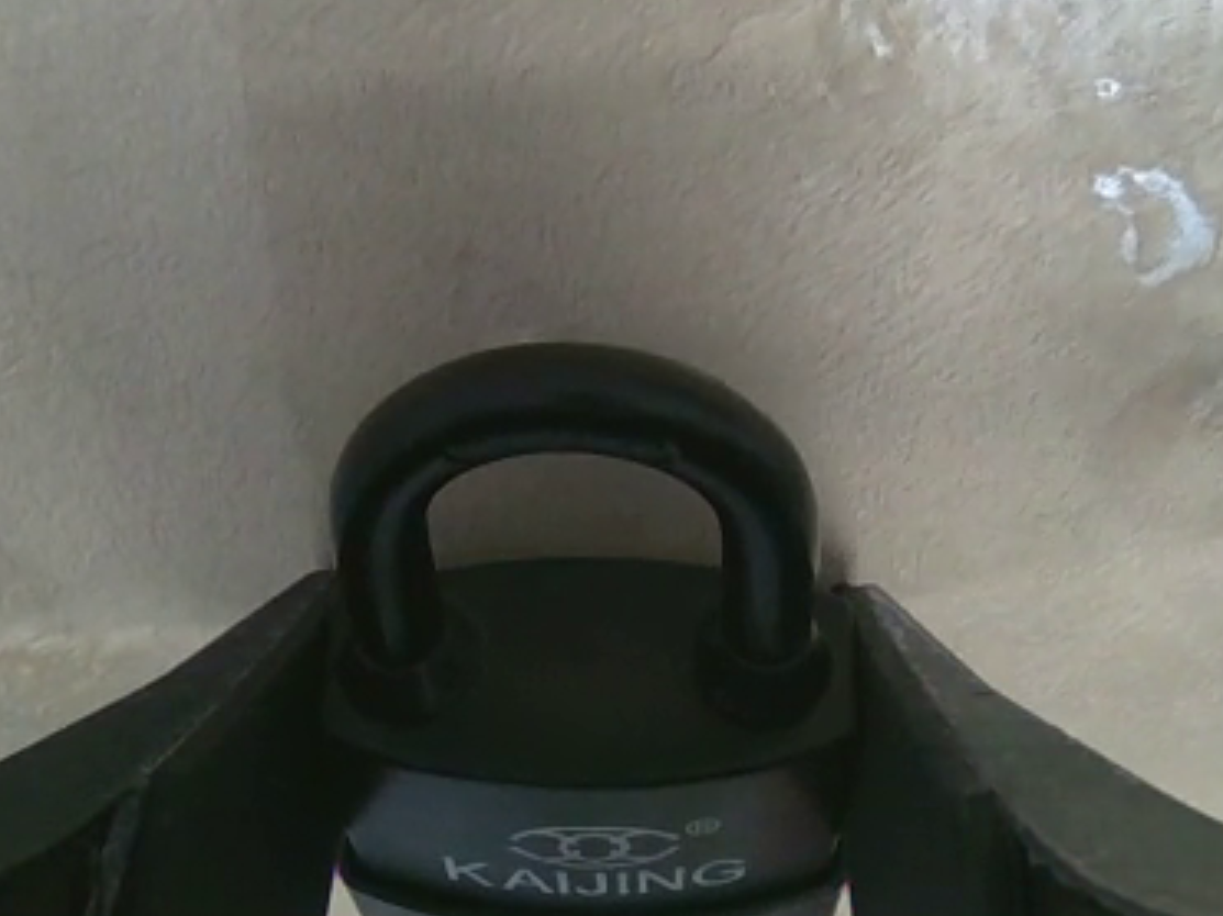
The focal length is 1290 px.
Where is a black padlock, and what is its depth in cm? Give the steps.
Pixel: (598, 746)
Edge pixels: (337, 663), (848, 663)
Span in the image = 848 − 337 = 511 px
Physical span ≈ 4.8 cm
Depth = focal length × physical span / span in the image = 1290 × 4.8 / 511 = 12.1 cm
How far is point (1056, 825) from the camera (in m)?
0.080
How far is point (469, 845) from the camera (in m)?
0.119
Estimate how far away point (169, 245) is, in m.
0.121
